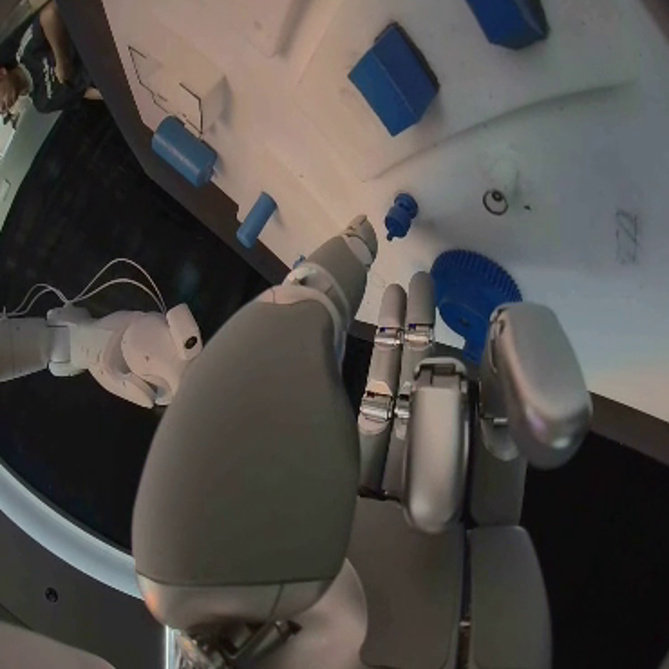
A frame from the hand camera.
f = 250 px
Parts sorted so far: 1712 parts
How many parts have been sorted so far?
1712 parts

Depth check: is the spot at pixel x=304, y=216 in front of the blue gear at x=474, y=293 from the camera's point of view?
No

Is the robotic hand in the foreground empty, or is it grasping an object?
The robotic hand appears to be empty.

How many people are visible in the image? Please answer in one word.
One

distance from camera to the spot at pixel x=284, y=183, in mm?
178

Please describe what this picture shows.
A grey robotic hand is positioned near a pale work surface holding several blue parts, including a toothed gear, with another robotic arm and a person visible to the left.

